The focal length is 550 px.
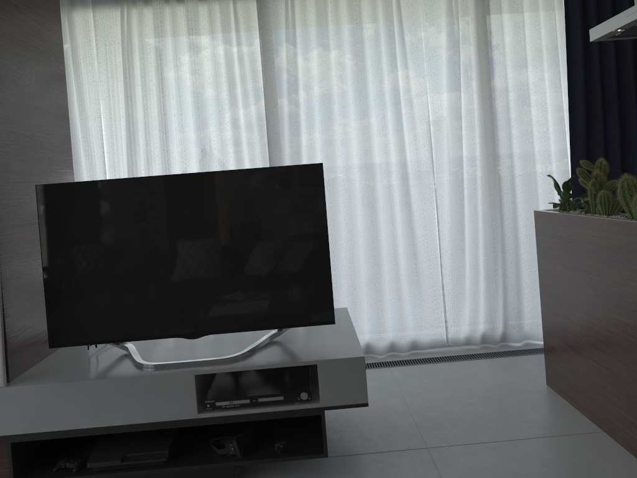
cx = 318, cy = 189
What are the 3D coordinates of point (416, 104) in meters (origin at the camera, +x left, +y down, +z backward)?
(-0.67, -0.58, -3.74)

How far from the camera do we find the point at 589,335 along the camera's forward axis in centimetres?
251

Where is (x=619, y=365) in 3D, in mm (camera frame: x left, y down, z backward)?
(-1252, 731, -2286)

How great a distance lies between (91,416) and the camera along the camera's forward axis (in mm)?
2155

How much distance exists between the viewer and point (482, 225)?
378 centimetres

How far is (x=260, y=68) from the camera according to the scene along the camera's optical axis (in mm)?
3717

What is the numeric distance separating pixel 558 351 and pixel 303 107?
213 cm

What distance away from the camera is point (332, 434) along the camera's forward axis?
103 inches

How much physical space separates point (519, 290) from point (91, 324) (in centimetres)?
273

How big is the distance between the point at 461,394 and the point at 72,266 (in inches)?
82.1

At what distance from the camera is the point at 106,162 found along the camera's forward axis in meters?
3.69

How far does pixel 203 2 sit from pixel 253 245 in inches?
82.4

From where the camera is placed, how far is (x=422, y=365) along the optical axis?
3.48 m

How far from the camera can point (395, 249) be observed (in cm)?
371

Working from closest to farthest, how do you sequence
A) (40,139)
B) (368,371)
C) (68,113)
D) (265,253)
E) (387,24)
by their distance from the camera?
(265,253), (40,139), (68,113), (368,371), (387,24)

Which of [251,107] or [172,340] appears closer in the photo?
[172,340]

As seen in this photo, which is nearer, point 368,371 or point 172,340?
point 172,340

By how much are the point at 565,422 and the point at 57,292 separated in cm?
237

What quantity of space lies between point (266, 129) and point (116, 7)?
1300mm

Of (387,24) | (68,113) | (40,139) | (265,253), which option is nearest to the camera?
(265,253)

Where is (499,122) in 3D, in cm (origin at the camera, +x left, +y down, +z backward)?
(-124, -46, -376)

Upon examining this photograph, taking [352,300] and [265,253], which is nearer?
[265,253]

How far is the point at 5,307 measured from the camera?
7.25 feet
